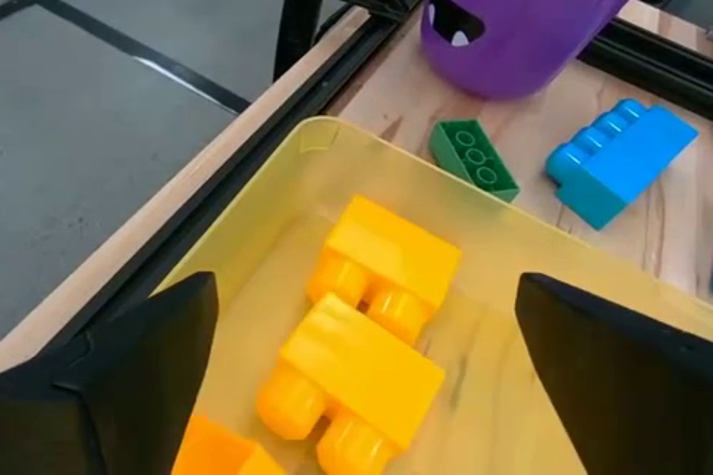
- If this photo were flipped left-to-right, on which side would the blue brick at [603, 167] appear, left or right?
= left
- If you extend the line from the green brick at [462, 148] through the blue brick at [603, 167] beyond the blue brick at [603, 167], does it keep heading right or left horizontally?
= right
